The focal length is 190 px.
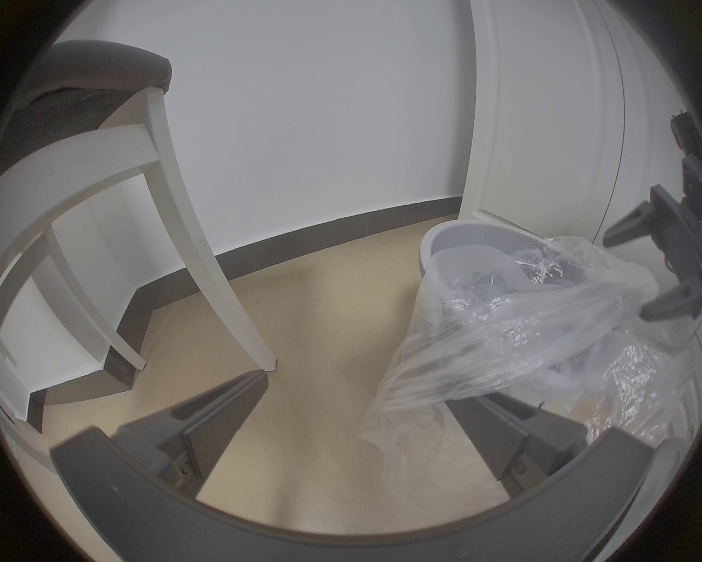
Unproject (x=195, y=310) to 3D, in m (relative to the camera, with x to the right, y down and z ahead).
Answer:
(-0.435, 0.082, 0.435)

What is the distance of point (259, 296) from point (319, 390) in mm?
301

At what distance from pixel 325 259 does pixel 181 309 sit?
47.5cm

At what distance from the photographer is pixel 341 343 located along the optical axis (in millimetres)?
360

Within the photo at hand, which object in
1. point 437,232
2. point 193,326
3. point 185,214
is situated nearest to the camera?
point 185,214

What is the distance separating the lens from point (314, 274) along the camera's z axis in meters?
0.54

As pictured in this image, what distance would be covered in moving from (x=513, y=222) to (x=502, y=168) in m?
0.15

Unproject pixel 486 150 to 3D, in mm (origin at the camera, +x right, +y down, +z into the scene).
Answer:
(373, -359, 381)

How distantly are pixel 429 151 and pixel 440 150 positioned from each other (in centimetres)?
6.7

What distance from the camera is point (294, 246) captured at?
0.59 meters

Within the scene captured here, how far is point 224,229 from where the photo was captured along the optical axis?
453 mm

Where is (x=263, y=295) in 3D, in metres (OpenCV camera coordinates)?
(-0.231, 0.037, 0.476)

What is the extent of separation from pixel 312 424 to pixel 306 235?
50.9cm

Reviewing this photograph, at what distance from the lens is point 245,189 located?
16.74 inches

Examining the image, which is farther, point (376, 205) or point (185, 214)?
point (376, 205)

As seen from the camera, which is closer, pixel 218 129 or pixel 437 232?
pixel 437 232

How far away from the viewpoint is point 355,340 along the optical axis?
363 millimetres

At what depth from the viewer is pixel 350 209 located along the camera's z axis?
61.2 cm

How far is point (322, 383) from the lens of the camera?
0.30 m

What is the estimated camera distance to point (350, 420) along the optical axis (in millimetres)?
249

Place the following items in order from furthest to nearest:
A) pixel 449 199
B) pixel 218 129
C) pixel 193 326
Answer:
pixel 449 199, pixel 193 326, pixel 218 129

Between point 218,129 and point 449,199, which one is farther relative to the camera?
point 449,199

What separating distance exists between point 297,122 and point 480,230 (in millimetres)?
487
